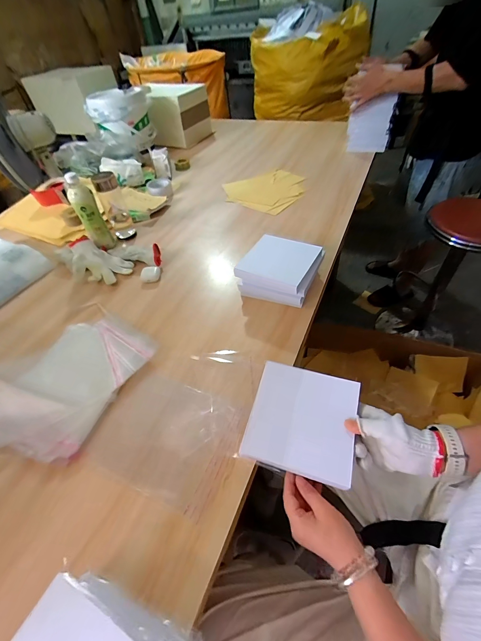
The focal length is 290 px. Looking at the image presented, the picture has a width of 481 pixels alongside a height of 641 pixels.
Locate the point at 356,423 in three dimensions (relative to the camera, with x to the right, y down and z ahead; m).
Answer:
(0.163, 0.145, 0.414)

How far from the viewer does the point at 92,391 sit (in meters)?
0.537

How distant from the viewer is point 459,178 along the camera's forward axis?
4.055 feet

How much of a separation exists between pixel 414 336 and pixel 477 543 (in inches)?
53.93

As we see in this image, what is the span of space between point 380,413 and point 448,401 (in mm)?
738

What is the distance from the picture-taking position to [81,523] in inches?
16.55

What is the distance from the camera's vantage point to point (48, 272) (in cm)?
82.9

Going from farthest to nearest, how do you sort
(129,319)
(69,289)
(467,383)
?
(467,383) > (69,289) > (129,319)

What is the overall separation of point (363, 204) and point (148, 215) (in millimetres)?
2067

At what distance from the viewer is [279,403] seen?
0.447 meters

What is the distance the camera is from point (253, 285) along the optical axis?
25.88 inches

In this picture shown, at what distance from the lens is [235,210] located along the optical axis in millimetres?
989

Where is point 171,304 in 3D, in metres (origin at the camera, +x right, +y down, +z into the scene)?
(-0.166, -0.038, 0.705)

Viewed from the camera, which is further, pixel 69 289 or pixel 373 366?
pixel 373 366

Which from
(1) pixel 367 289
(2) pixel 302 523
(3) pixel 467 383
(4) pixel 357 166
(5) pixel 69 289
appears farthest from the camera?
(1) pixel 367 289

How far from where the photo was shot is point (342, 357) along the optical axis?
3.650ft

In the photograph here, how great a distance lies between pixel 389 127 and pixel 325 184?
0.377 metres

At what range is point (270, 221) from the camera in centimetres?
91.5

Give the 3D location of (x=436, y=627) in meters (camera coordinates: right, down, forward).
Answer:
(0.209, 0.328, 0.314)

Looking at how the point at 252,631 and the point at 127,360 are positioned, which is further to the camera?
the point at 127,360

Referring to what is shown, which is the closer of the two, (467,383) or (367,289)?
(467,383)

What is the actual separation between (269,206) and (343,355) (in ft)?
1.985

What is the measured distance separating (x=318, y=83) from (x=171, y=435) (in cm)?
224.1
